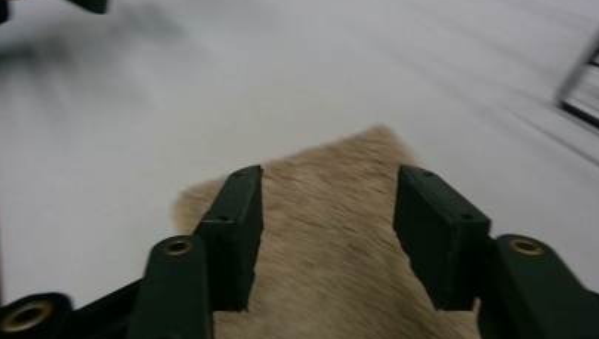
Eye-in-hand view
> Which lies at a shorter distance from the camera: the point at column 534, row 68 or the point at column 24, row 289?
Pretty sure it's the point at column 24, row 289.
> Along the viewing direction, how far away is the point at column 11, row 49?
Maybe 30.8 cm.
> i need the depth for the point at column 308, row 277
14.8 cm, roughly.
> What's the z-distance of the point at column 37, row 95 from the camera?
The point at column 37, row 95 sits about 26.1 cm away.
> Depth of the point at column 212, row 259 from the viewer?
7.2 cm from the camera.
